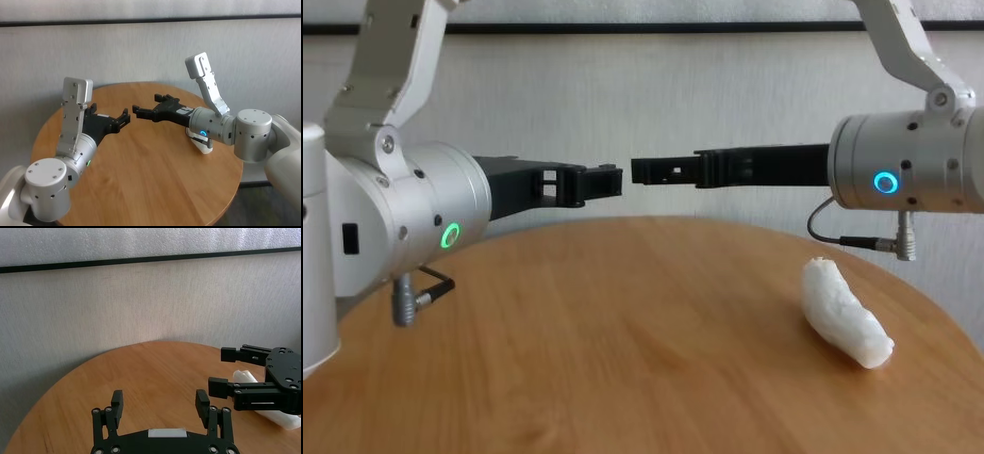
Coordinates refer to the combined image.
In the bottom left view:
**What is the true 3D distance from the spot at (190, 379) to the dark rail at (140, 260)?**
about 11.8 inches

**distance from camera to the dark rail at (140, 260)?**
about 16.7 inches

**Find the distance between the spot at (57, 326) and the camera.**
about 18.3 inches

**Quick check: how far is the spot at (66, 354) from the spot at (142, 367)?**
about 8.5 inches

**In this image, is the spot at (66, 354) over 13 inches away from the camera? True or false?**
true

